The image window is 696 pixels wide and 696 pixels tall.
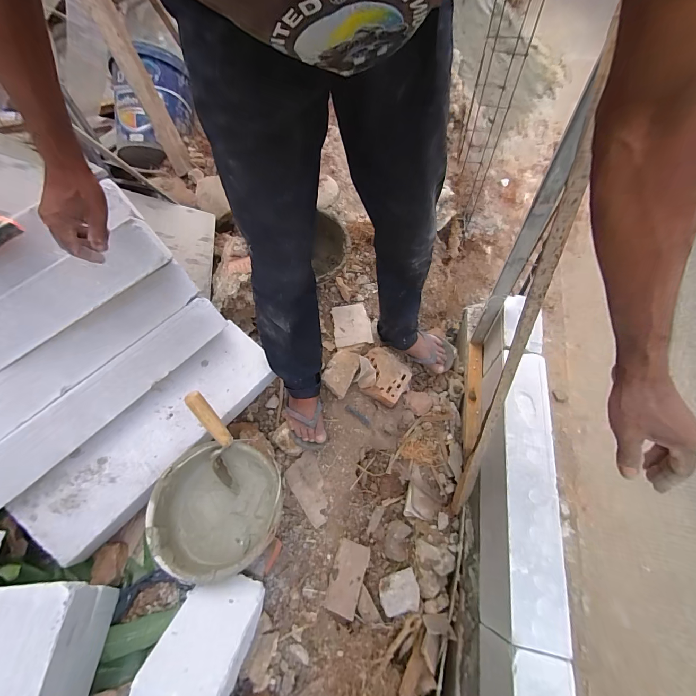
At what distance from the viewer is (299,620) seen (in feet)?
2.260

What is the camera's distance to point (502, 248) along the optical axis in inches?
82.52

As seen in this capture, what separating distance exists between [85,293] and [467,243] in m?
1.993

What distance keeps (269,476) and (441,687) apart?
1.883 ft

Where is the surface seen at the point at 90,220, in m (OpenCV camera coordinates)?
(-0.368, -0.182, 0.475)

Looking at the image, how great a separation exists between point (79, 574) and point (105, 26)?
1.441 m

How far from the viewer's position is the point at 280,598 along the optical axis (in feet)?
2.345

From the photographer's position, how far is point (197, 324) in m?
0.796

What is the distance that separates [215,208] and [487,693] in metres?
1.416

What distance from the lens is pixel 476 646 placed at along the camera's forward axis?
2.293ft

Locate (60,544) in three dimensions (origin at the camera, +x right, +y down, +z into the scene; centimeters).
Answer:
(-56.0, 38.2, 64.8)

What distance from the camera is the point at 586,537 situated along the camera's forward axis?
140.8cm

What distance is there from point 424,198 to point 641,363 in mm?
410

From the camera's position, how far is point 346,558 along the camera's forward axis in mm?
794

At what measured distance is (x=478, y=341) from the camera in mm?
1031

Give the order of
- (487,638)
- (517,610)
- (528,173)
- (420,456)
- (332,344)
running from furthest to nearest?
(528,173) > (332,344) > (420,456) > (487,638) > (517,610)

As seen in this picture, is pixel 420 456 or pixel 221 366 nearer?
pixel 221 366

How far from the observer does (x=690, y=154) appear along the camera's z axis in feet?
0.880

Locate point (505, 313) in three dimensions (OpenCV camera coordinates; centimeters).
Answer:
(41.0, -8.9, 86.3)

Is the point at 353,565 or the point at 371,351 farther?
the point at 371,351

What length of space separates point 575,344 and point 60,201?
200.6cm

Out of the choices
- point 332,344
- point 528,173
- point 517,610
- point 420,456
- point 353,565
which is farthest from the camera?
point 528,173
